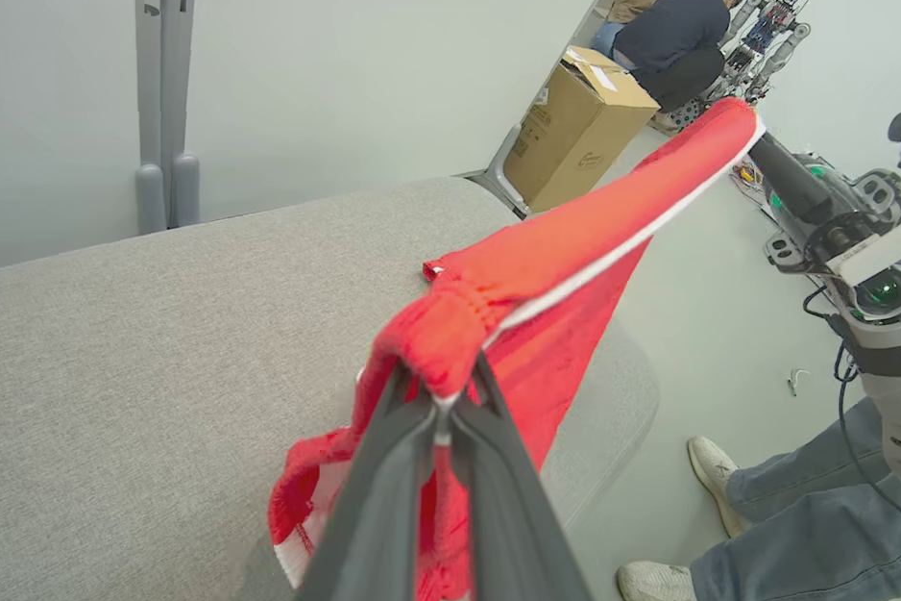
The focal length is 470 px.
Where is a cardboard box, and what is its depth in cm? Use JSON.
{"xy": [577, 133], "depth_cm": 119.3}
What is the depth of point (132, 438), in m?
0.332
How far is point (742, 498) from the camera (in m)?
0.953
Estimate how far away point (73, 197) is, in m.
0.628
